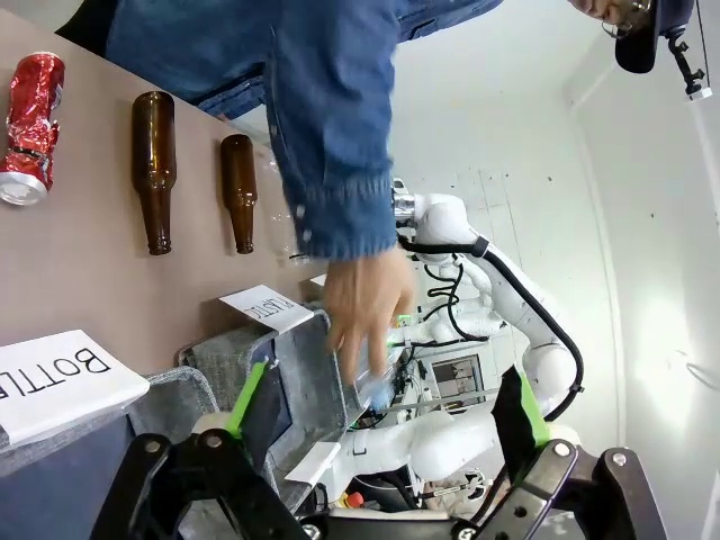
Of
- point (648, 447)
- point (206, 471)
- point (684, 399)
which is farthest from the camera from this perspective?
point (648, 447)

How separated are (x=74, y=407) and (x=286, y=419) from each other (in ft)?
1.565

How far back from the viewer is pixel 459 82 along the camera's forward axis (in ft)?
10.022

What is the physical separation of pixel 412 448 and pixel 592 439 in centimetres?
380.4

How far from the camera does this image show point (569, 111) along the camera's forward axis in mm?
3197

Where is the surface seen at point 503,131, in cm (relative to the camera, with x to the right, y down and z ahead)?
(130.5, -131.7, 340.3)

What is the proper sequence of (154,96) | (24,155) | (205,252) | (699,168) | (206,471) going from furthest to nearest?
(699,168)
(205,252)
(154,96)
(24,155)
(206,471)

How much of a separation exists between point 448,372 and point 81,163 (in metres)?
3.060

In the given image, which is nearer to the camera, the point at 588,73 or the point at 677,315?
the point at 677,315

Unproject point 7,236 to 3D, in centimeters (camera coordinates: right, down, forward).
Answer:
(-29.2, -3.2, 24.6)

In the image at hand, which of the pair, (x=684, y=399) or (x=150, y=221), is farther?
(x=684, y=399)

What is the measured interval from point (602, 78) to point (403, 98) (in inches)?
66.34

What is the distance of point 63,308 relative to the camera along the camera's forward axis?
0.978 feet

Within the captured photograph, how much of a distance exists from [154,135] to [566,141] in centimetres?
370.2

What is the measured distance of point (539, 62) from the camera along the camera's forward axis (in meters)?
2.665

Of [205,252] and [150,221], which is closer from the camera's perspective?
[150,221]

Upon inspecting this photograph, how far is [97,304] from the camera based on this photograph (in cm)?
34.0

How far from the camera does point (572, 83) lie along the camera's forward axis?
115.43 inches

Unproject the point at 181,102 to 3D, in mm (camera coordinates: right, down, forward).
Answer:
(-265, -257, 530)

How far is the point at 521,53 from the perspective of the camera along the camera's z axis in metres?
2.561

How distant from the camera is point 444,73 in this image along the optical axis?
9.548 feet

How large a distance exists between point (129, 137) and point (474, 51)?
9.269ft

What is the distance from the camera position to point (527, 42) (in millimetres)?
2397
